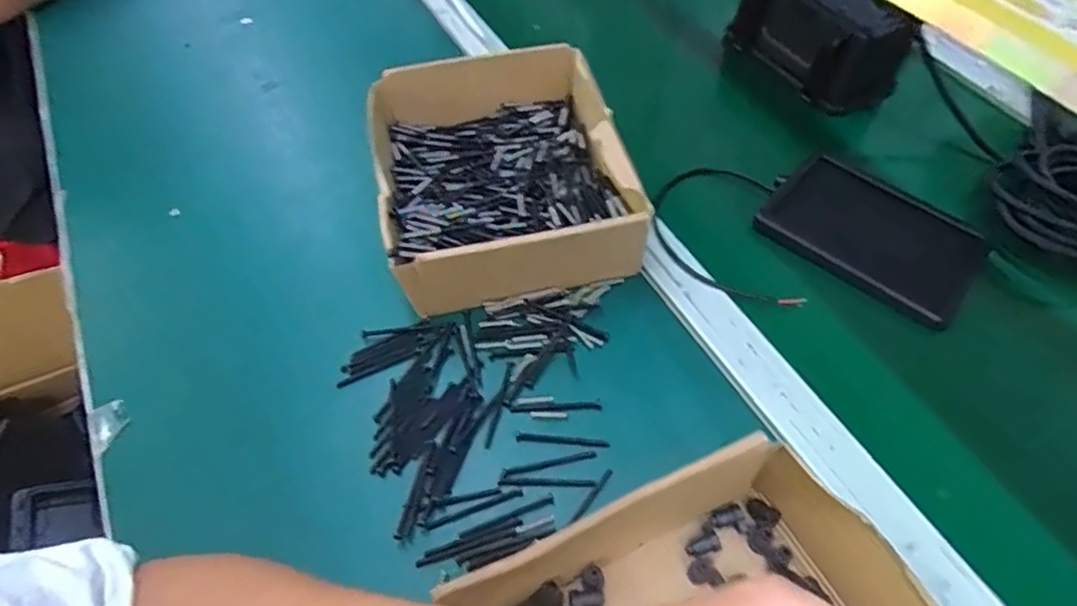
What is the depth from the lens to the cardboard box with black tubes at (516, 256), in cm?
52.1
